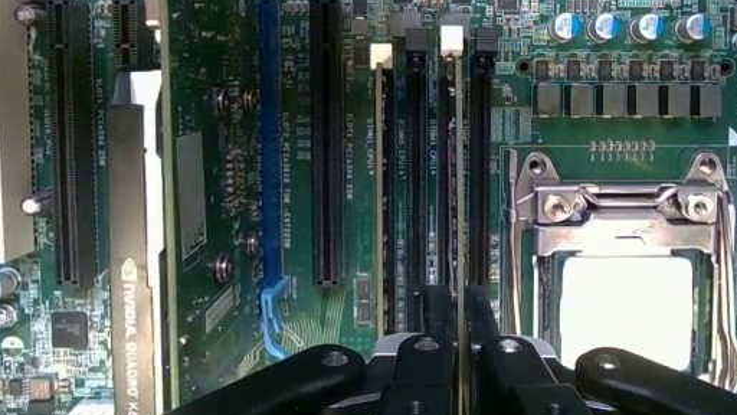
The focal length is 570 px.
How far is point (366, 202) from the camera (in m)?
0.185
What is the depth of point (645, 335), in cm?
18.1
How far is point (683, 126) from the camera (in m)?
0.184
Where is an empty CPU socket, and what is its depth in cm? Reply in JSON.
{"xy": [625, 275], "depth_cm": 18.0}
